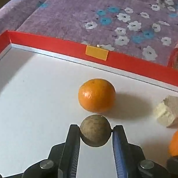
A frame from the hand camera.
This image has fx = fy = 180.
Question: is the small round brown fruit at x=95, y=130 thinner than 0.04m across
Reply YES or NO.
Answer: YES.

Question: Compare the depth of the loose orange mandarin at x=96, y=94 and the small round brown fruit at x=95, y=130; which is closer to the camera?
Answer: Comparing how far the loose orange mandarin at x=96, y=94 and the small round brown fruit at x=95, y=130 are from the camera, the nearer is the small round brown fruit.

